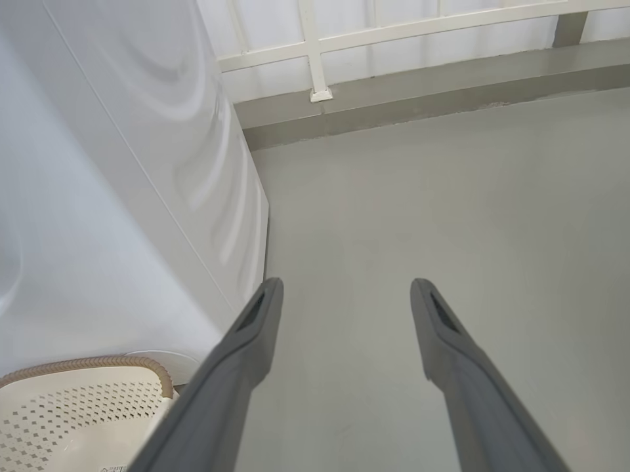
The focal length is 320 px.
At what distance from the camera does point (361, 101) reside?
3.027 ft

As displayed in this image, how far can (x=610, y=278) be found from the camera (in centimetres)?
45.5

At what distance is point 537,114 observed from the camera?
0.807 m

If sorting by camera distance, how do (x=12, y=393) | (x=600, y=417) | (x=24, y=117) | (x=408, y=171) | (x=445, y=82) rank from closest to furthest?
(x=24, y=117) < (x=600, y=417) < (x=12, y=393) < (x=408, y=171) < (x=445, y=82)

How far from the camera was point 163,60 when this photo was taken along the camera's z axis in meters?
0.346

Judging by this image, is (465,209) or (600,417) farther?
(465,209)

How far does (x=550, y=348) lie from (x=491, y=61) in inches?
35.91

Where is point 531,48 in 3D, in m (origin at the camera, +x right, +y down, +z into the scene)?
(0.701, -0.611, 0.983)

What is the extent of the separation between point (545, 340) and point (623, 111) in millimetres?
731

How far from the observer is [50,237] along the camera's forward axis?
0.879ft

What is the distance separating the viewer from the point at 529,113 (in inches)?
32.20

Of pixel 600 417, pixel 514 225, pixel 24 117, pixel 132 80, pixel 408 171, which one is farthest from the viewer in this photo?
pixel 408 171

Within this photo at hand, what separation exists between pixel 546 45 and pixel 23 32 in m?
1.310

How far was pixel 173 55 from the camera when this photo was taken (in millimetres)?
374

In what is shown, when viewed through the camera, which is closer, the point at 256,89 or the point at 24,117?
the point at 24,117

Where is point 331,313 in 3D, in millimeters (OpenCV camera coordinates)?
(25, 127, 522)

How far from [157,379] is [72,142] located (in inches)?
11.38

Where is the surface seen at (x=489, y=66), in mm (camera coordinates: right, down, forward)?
(526, -513, 931)

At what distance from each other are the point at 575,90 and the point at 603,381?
2.795 ft

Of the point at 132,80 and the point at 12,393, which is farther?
the point at 12,393

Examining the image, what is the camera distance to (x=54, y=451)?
45.1 cm

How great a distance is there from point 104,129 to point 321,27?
84.2 cm

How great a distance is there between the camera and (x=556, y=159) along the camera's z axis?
667 mm
